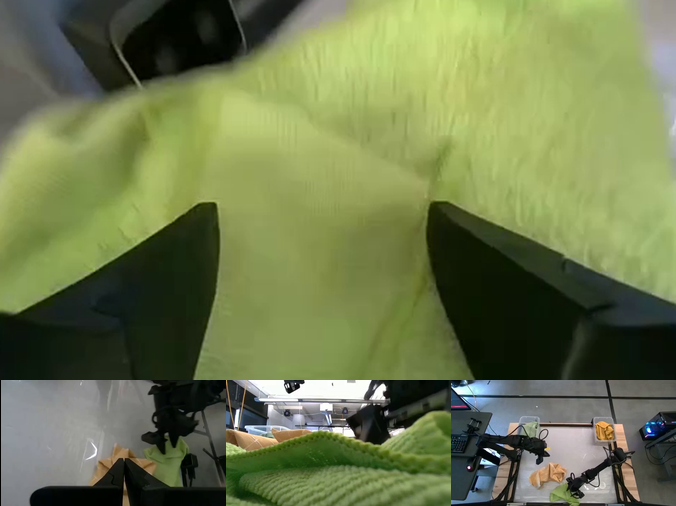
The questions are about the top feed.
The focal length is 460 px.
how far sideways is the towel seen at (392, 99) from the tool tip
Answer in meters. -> right 0.020 meters
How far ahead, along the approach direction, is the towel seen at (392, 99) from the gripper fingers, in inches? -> 1.3 inches
